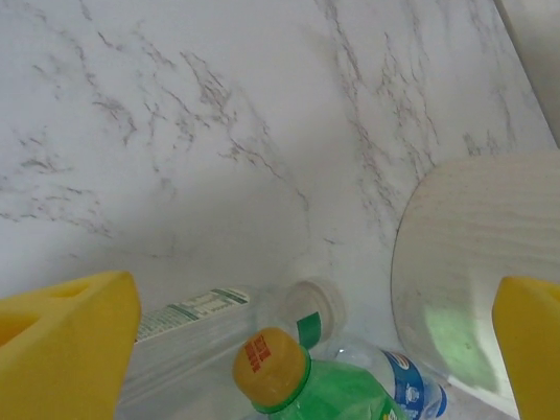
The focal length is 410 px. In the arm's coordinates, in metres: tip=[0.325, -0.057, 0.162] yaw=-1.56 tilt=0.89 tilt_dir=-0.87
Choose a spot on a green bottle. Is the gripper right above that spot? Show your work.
Green bottle: at (288, 386)
Spot straight below the gripper: (112, 224)
Error right in the picture ≈ 0.043 m
Error up in the picture ≈ -0.062 m
Picture right, in the arm's axes = (cos(yaw), sin(yaw)) = (cos(-1.56), sin(-1.56)) = (0.011, -1.000)
Picture up, in the arm's axes = (-sin(yaw), cos(yaw)) = (1.000, 0.011)
Move = error right × picture right + error up × picture up = 0.043 × (0.011, -1.000) + (-0.062) × (1.000, 0.011) = (-0.062, -0.044) m
New position = tip + move = (0.325, -0.057) + (-0.062, -0.044) = (0.263, -0.101) m
Distance to move = √((-0.062)² + (-0.044)²) = 0.076 m
Lined up (within 0.02 m)? 0.076 ≥ 0.02, so no
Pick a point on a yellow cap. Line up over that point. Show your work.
Yellow cap: at (270, 367)
Spot straight below the gripper: (112, 224)
Error right in the picture ≈ 0.036 m
Error up in the picture ≈ -0.053 m
Picture right, in the arm's axes = (cos(yaw), sin(yaw)) = (cos(-1.56), sin(-1.56)) = (0.011, -1.000)
Picture up, in the arm's axes = (-sin(yaw), cos(yaw)) = (1.000, 0.011)
Move = error right × picture right + error up × picture up = 0.036 × (0.011, -1.000) + (-0.053) × (1.000, 0.011) = (-0.053, -0.037) m
New position = tip + move = (0.325, -0.057) + (-0.053, -0.037) = (0.272, -0.094) m
Distance to move = √((-0.053)² + (-0.037)²) = 0.065 m
Already lined up (within 0.02 m)? 0.065 ≥ 0.02, so no
